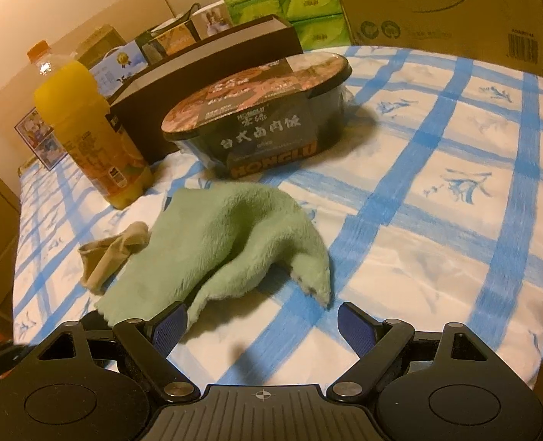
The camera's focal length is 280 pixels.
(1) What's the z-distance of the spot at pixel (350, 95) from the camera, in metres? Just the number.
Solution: 0.370
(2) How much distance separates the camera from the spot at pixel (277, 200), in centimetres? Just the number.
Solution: 22.0
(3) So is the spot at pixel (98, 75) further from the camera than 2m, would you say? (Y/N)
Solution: N.
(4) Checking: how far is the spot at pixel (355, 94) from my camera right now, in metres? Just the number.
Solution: 0.369
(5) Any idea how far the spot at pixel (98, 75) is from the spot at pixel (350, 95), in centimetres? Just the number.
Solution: 89.3
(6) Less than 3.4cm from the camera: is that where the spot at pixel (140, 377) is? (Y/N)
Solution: N.
